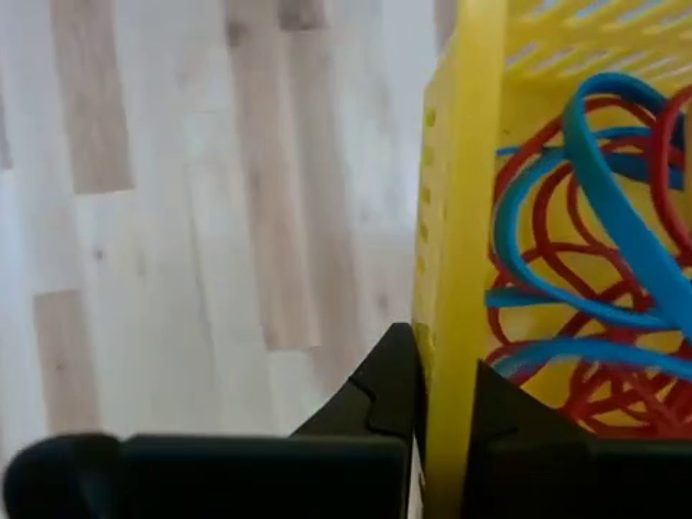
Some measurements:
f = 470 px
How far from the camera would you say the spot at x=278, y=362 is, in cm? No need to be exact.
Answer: Approx. 39 cm
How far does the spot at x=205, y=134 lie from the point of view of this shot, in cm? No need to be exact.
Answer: Approx. 39 cm
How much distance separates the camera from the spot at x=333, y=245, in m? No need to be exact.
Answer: Approx. 0.39 m
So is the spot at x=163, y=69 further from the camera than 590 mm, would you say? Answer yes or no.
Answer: No
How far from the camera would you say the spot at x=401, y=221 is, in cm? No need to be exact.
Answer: Approx. 40 cm
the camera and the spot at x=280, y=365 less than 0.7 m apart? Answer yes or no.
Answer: Yes
